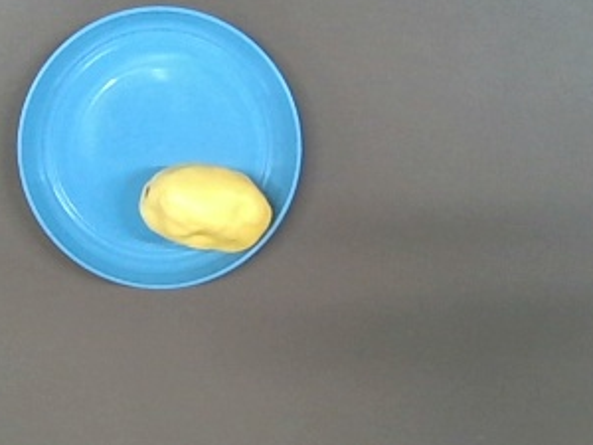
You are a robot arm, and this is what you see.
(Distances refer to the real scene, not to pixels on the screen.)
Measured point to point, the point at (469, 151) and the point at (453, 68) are 6 centimeters apart.
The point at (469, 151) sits 58 centimeters from the camera.
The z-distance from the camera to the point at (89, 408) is 57 centimeters.
